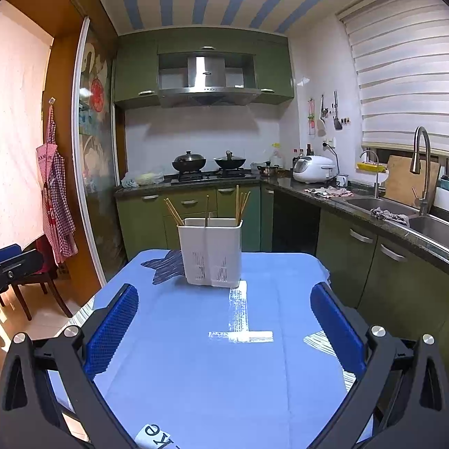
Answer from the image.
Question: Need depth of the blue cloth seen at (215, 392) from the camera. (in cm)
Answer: 24.7 centimetres

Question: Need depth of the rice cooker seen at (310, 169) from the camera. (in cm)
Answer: 144.1 centimetres

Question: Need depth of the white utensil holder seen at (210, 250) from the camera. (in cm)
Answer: 47.8 centimetres

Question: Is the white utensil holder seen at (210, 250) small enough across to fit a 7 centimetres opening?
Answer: no

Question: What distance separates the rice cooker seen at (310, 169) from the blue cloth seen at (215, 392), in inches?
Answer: 60.1 inches

